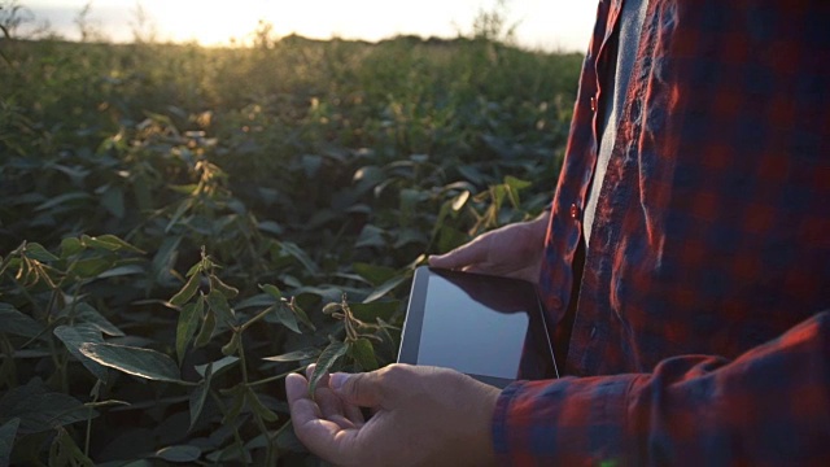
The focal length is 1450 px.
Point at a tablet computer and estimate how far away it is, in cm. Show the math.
Location: (477, 327)
Edges: (407, 306), (551, 349)
Apparent size = √((551 - 407)² + (349 - 306)²) = 150 px
Physical size ≈ 16.5 cm
Distance from the camera = focal length × physical size / apparent size = 1450 × 16.5 / 150 = 159.5 cm
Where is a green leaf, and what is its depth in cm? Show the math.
Location: (134, 361)
Edges: (81, 347), (180, 376)
Apparent size = √((180 - 81)² + (376 - 347)²) = 103 px
Physical size ≈ 10.0 cm
Distance from the camera = focal length × physical size / apparent size = 1450 × 10.0 / 103 = 140.8 cm
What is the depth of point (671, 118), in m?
1.329
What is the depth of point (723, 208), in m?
1.307
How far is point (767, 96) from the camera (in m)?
1.297
